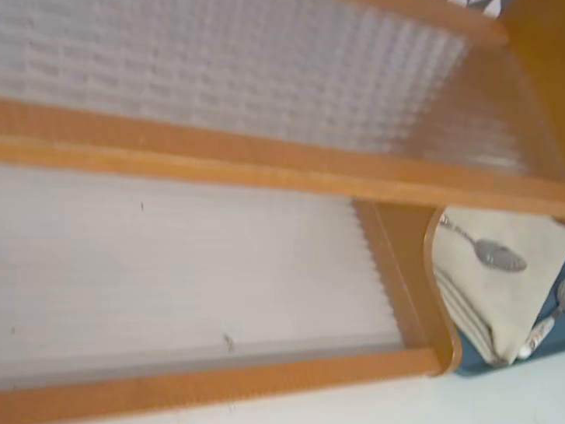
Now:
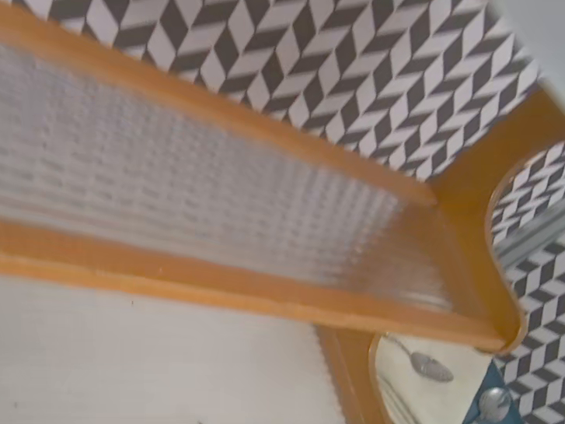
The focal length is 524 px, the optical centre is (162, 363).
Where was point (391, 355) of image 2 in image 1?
[451, 245]
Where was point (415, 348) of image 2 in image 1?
[480, 234]
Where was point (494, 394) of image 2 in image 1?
out of view
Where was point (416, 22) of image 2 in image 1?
out of view
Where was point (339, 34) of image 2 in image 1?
out of view
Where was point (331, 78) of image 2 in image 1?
out of view
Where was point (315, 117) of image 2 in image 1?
out of view
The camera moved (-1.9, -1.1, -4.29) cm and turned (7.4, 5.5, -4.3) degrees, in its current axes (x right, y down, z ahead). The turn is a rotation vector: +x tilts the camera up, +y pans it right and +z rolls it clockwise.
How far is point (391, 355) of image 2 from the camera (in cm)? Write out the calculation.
In image 1: (451, 245)
Lens distortion: small, but non-square pixels can throw off triangulation
Depth: about 57.4 cm
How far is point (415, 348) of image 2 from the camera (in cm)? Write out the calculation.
In image 1: (480, 234)
Lens distortion: small, but non-square pixels can throw off triangulation
Depth: about 60.9 cm
